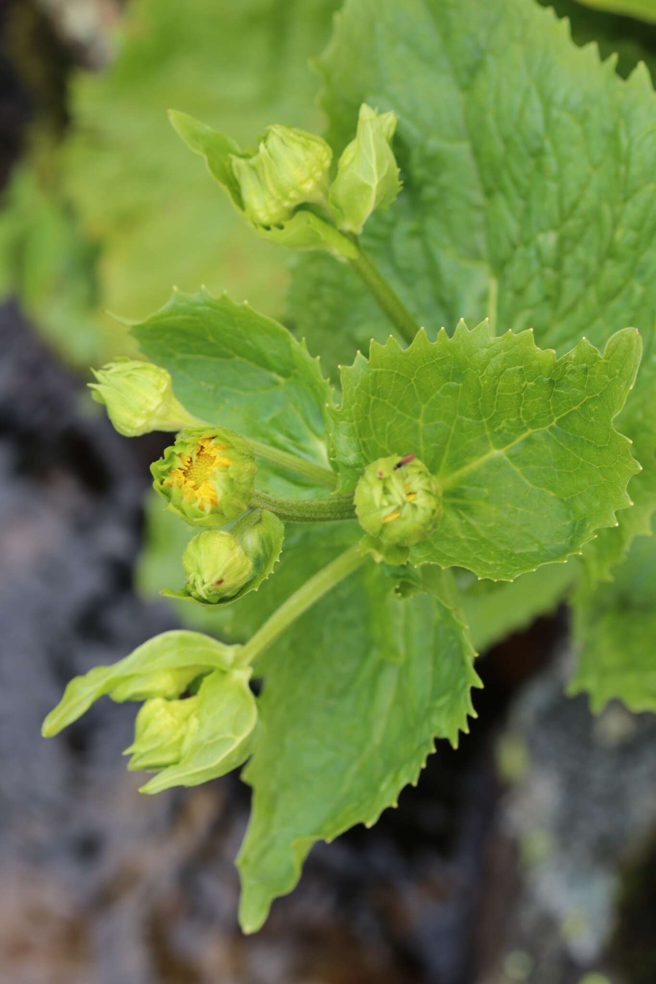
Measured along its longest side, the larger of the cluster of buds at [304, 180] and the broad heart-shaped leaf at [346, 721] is the broad heart-shaped leaf.
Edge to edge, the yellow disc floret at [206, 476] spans 1.4 cm.
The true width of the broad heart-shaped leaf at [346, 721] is 4.1 cm.
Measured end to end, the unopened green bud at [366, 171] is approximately 1.8 cm.
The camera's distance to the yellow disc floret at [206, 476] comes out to 19.4 cm.
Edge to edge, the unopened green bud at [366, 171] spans 1.0 cm.
